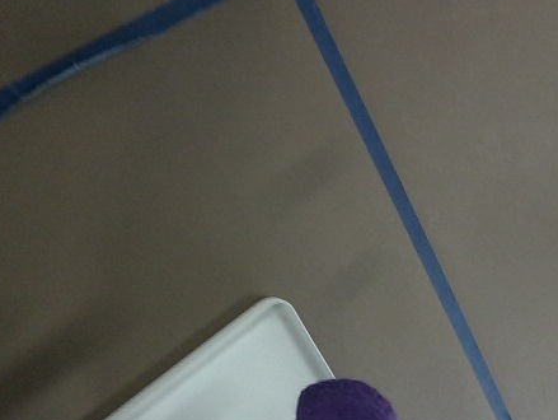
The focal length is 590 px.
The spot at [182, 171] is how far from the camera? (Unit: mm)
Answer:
276
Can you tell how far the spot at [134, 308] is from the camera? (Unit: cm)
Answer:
27.0
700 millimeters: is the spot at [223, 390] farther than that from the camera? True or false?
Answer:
false
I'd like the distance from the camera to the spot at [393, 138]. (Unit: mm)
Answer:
321
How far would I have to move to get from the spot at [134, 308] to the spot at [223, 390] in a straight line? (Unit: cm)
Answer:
6.0
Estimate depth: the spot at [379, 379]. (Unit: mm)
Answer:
328
